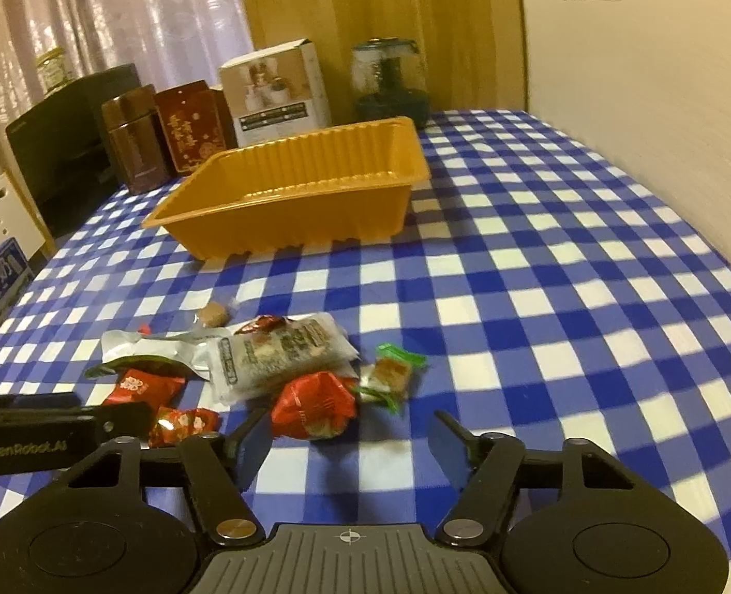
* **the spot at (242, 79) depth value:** 0.507 meters
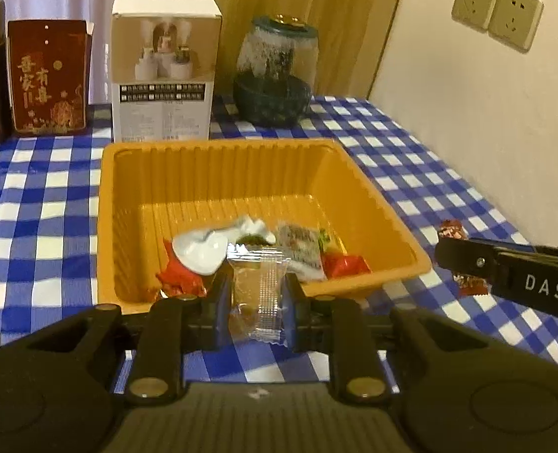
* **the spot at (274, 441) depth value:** 0.051 meters
